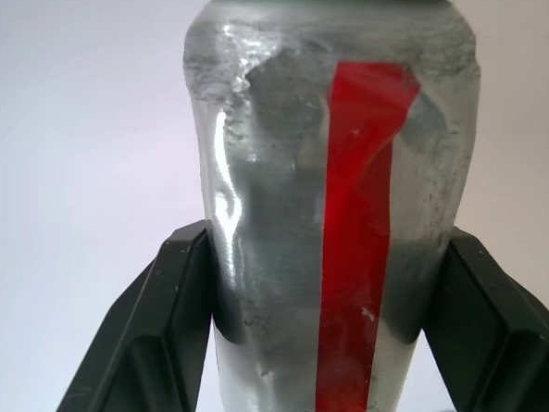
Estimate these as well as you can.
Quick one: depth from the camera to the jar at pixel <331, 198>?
Its depth is about 6.2 centimetres.
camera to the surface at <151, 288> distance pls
Maybe 6.7 centimetres.
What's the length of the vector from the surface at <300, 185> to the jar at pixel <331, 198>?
Close to 0.6 centimetres.
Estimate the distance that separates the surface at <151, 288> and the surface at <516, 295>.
They're about 6.6 centimetres apart.
